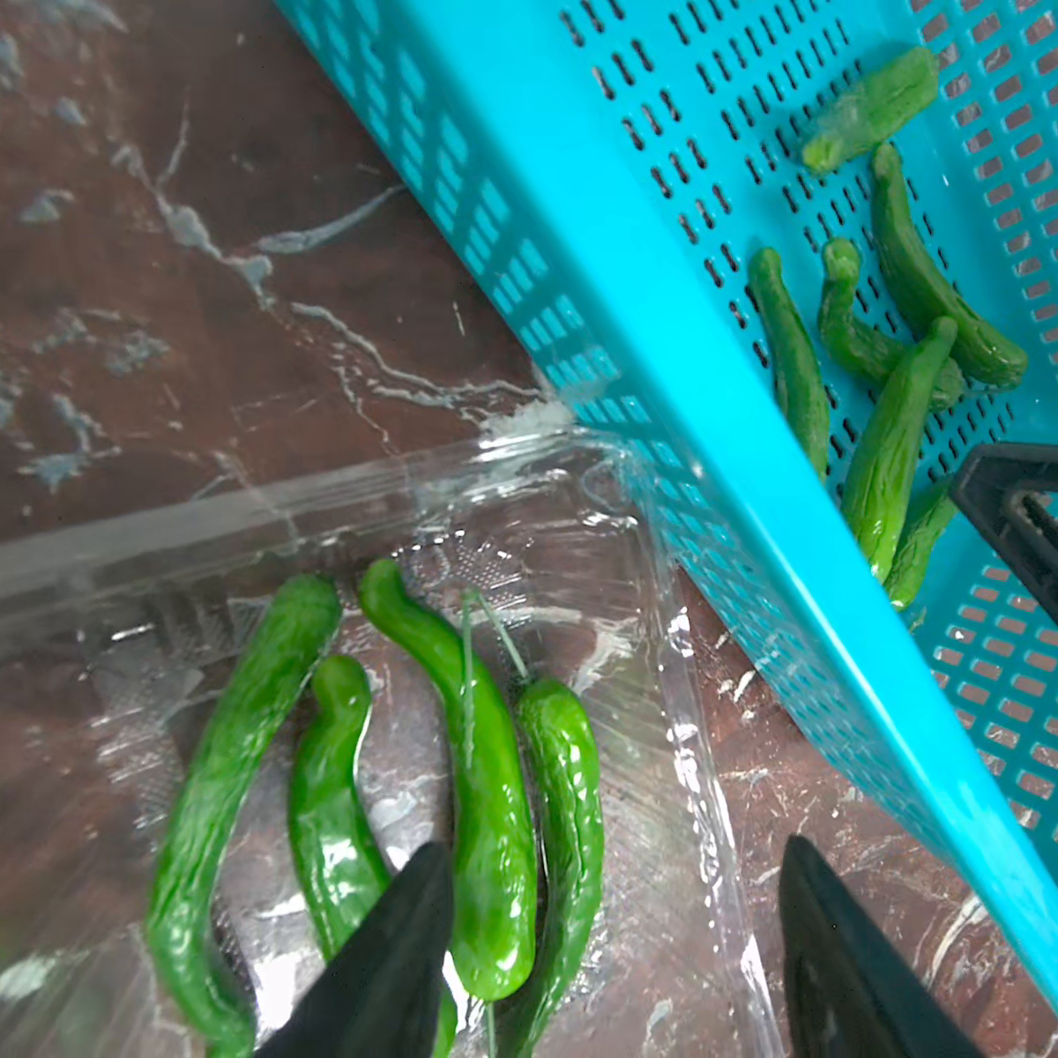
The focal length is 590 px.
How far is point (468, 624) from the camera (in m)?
0.159
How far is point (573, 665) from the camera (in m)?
0.178
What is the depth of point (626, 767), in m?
0.186
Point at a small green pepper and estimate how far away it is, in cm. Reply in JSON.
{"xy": [993, 361], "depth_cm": 23.0}
